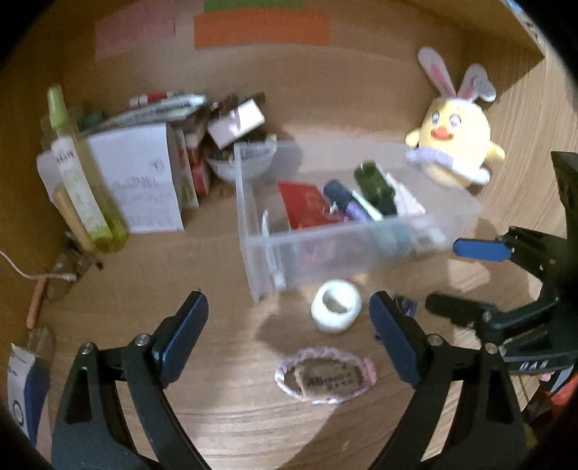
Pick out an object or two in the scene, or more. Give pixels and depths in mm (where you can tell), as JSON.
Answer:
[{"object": "small bowl", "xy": [223, 169], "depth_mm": 282}, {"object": "white tape roll", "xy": [336, 307], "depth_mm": 189}, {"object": "clear plastic bin", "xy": [325, 253]}, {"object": "white box", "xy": [141, 180], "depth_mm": 204}, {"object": "green spray bottle", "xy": [79, 173]}]

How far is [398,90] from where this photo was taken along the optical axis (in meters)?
0.323

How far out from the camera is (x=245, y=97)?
300 millimetres

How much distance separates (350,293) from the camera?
0.172 metres

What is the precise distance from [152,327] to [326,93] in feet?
1.333

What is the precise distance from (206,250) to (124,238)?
129mm

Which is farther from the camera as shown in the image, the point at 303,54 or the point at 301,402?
the point at 303,54

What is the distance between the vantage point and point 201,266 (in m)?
0.217

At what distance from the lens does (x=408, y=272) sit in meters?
0.214

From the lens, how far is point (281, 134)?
35.8 centimetres

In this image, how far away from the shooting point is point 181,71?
242 millimetres

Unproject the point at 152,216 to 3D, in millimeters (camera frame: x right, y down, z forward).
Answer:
(-171, -23, 240)

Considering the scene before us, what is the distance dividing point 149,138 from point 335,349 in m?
0.252

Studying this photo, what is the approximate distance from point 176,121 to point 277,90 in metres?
0.182

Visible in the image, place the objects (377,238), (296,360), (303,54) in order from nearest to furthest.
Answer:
1. (296,360)
2. (377,238)
3. (303,54)

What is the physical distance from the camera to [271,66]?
272 millimetres

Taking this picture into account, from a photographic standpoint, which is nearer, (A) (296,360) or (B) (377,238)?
(A) (296,360)

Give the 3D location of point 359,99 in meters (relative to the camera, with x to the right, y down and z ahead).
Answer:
(0.126, -0.242, 0.332)
